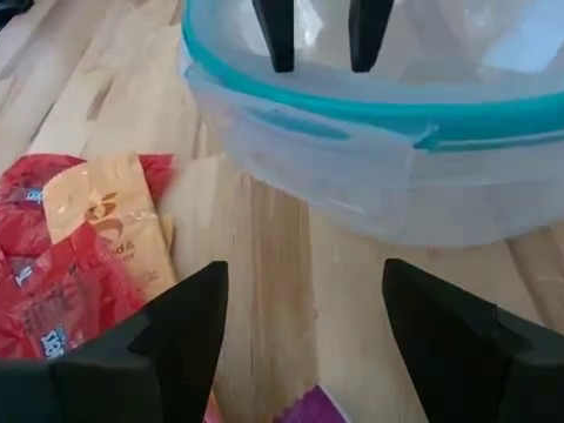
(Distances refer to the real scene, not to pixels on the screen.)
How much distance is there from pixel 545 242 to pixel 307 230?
0.273ft

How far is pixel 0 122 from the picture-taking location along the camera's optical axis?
0.903 ft

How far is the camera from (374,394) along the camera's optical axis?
11.4 centimetres

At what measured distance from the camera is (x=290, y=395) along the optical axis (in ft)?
0.388

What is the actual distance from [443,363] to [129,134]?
0.687 feet

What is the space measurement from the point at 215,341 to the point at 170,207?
0.337ft

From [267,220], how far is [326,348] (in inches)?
2.37

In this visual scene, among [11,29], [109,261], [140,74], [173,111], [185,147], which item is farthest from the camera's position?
[11,29]

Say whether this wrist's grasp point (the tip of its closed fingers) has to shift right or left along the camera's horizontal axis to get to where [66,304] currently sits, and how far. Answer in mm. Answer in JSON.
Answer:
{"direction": "left", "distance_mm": 82}

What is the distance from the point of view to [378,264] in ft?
0.459

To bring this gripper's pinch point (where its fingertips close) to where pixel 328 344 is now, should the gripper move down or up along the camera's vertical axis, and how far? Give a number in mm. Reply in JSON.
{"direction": "down", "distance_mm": 25}

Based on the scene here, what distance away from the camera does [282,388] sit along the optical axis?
0.395ft

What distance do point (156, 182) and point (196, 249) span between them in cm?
4.6

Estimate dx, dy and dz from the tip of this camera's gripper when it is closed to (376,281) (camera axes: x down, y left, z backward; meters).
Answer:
(0.006, -0.026, -0.027)

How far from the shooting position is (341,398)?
4.52 inches

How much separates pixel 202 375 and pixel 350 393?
54mm

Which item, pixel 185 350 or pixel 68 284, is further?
pixel 68 284

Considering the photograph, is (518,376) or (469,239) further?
(469,239)

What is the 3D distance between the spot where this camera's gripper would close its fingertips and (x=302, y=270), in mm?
36

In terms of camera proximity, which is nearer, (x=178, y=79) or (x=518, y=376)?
(x=518, y=376)

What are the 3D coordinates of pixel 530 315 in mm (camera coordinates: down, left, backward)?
(32, -76, -118)

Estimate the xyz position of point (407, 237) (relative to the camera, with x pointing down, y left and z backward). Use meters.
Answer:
(0.009, -0.044, -0.134)

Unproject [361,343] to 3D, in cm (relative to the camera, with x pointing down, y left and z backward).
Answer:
(4.3, -2.6, -12.4)

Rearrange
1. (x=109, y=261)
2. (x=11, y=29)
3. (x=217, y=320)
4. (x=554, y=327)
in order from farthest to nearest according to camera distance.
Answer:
(x=11, y=29) > (x=109, y=261) > (x=554, y=327) > (x=217, y=320)

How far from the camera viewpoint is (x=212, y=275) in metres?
0.093

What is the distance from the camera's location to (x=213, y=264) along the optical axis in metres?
0.102

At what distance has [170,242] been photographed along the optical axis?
0.167 m
